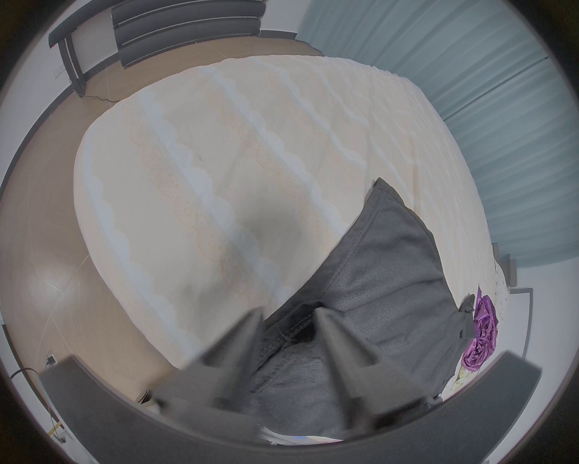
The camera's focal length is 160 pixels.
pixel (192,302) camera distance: 9.0 cm
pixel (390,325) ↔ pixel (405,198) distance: 17.3 cm
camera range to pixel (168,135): 9.7 cm
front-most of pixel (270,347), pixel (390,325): pixel (270,347)
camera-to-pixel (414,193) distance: 20.7 cm
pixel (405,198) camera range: 19.5 cm
